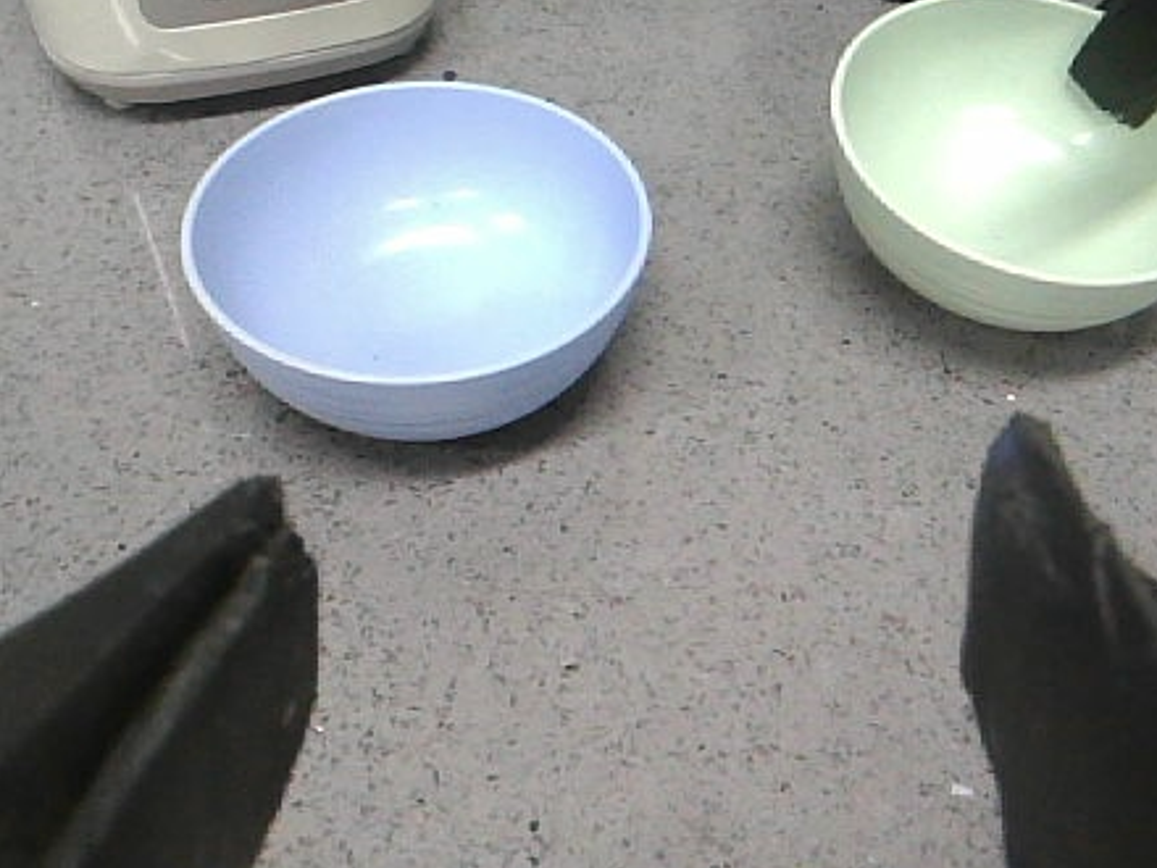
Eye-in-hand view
Input: Could you tell me the width of the blue bowl (inches)? Reply in plain English.
Output: For the blue bowl, the width is 5.0 inches.
Input: What's the z-distance of the blue bowl from the camera (inches)? Reply in plain English.
Output: The camera sees the blue bowl at a depth of 16.9 inches.
